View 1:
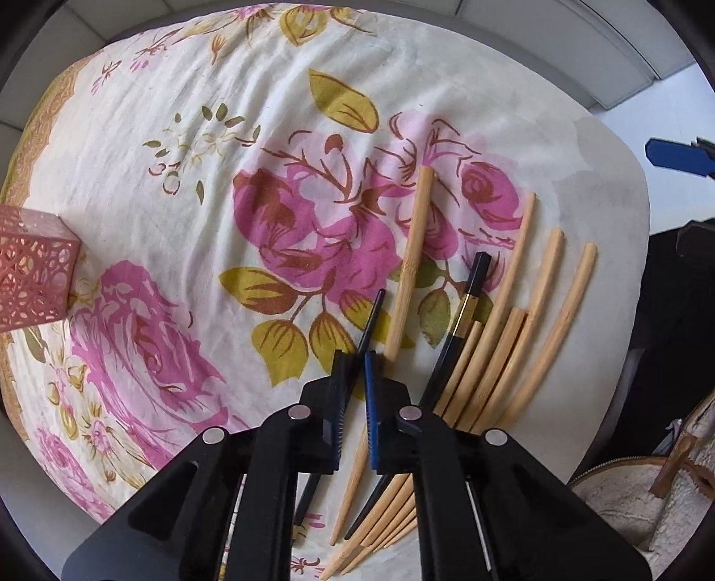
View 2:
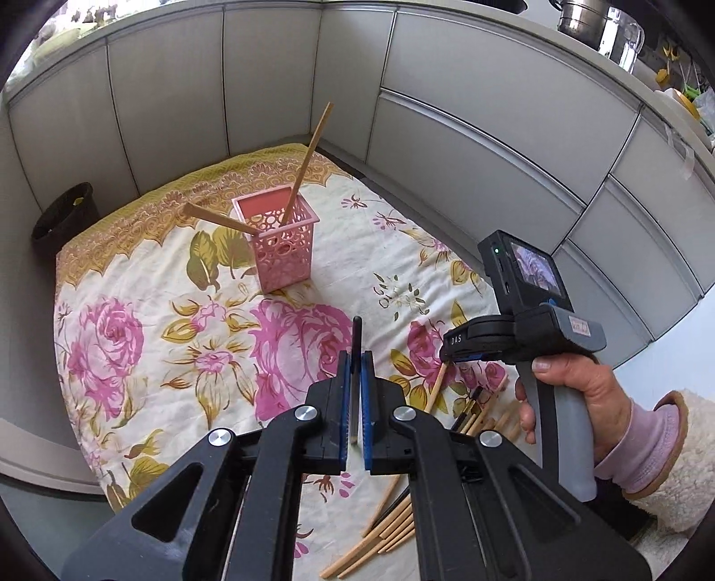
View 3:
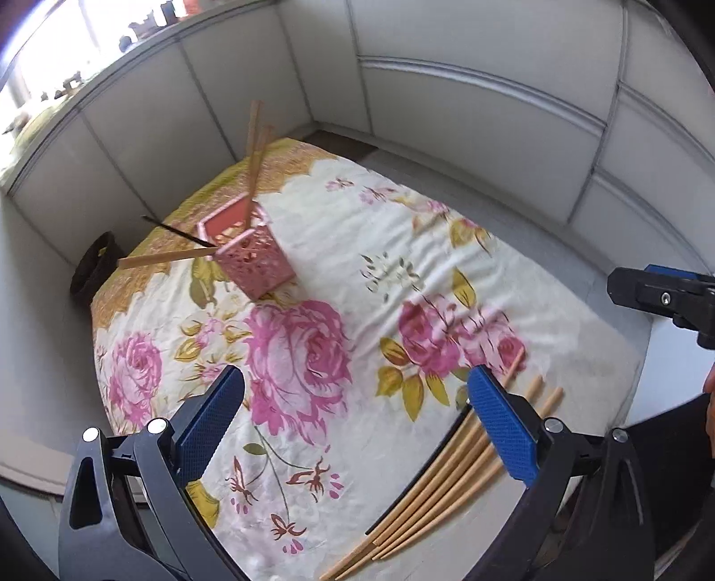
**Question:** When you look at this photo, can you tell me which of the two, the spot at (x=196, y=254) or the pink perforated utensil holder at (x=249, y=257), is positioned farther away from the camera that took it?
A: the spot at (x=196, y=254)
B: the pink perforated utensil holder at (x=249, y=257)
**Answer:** B: the pink perforated utensil holder at (x=249, y=257)

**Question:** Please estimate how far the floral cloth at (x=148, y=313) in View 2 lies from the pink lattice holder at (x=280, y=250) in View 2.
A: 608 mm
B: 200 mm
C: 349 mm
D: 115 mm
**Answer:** B: 200 mm

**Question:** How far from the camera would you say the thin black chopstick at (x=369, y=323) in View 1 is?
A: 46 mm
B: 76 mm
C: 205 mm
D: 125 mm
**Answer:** D: 125 mm

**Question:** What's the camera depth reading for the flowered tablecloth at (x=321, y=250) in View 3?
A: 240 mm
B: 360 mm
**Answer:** B: 360 mm

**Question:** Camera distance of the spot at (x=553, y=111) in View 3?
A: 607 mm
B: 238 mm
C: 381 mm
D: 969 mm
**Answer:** C: 381 mm

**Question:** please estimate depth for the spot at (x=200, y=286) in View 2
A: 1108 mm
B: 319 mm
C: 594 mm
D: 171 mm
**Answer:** B: 319 mm

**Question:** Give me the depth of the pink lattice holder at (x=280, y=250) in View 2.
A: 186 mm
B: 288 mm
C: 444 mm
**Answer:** B: 288 mm

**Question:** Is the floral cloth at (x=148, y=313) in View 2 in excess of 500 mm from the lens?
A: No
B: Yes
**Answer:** A: No

